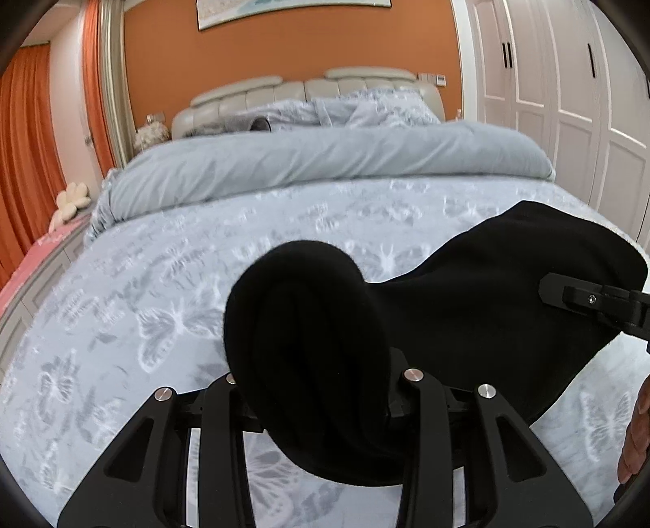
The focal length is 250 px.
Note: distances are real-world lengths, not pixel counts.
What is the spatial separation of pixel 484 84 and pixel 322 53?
135.8 cm

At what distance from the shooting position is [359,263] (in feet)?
1.133

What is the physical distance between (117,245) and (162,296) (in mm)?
402

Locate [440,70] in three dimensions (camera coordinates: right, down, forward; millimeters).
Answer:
(949, -1568, 1400)

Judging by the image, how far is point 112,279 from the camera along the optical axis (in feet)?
1.269

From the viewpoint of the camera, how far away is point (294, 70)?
1.340 meters

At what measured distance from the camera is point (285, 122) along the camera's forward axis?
1.021 metres

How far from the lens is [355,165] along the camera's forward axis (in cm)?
64.7

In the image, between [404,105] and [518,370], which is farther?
[404,105]

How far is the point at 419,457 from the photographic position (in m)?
0.044

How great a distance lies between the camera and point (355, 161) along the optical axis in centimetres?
64.4

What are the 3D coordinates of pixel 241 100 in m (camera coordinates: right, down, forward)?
(-0.511, -1.020, 1.266)

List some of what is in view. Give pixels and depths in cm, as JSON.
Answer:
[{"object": "rolled grey duvet", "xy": [325, 163], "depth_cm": 65.0}, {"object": "black pants", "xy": [467, 309], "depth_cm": 14.4}, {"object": "bed", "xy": [122, 309], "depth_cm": 31.1}]

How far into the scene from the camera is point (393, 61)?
53.03 inches

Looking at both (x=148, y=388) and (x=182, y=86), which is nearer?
(x=148, y=388)

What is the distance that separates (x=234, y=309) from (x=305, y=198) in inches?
21.47

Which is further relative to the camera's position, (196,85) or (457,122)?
(196,85)

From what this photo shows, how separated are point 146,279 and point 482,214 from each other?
0.670m
